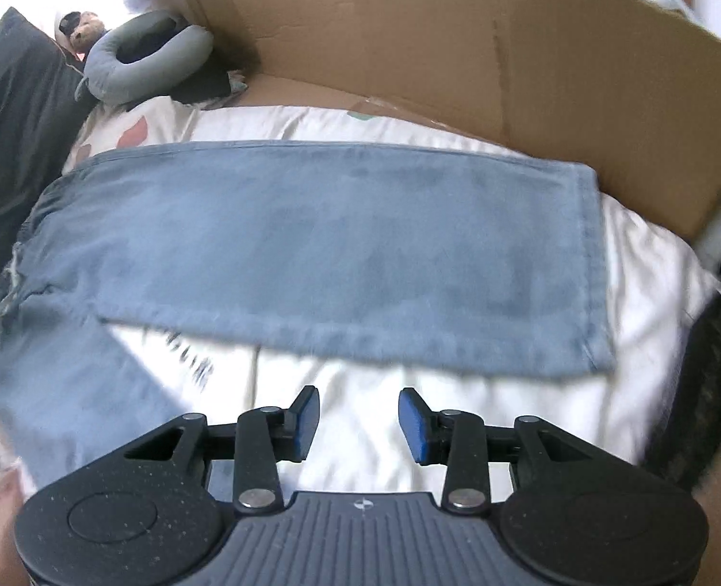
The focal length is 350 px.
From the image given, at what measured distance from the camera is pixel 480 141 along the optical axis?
1.183 feet

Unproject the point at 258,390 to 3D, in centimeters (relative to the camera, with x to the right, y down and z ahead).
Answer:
(-8.5, 8.0, 28.0)

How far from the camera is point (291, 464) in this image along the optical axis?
0.802ft

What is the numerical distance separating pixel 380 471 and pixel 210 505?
205 millimetres

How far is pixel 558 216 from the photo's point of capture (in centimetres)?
28.4

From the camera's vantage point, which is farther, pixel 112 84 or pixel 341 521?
pixel 112 84

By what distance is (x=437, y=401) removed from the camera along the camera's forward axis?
0.807 ft

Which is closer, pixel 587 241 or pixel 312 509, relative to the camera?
pixel 312 509

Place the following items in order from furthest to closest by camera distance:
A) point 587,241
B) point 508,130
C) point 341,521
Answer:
point 508,130
point 587,241
point 341,521

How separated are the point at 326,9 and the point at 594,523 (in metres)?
0.530

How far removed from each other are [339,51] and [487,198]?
1.001ft

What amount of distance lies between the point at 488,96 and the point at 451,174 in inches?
3.78

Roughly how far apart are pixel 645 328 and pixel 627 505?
0.837 feet

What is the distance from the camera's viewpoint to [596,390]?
0.214 meters

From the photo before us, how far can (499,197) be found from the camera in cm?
31.2

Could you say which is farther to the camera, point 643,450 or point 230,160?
point 230,160

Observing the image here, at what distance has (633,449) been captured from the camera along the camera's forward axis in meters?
0.185

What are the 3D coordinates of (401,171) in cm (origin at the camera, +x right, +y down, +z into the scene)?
(4.2, -12.6, 35.3)

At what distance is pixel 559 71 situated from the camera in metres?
0.219

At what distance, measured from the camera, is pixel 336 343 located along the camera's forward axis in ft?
0.925

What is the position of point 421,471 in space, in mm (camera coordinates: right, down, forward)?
(42, 123, 222)

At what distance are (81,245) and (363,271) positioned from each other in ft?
1.509

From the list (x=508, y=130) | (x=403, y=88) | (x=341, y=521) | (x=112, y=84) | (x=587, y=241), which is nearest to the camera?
(x=341, y=521)
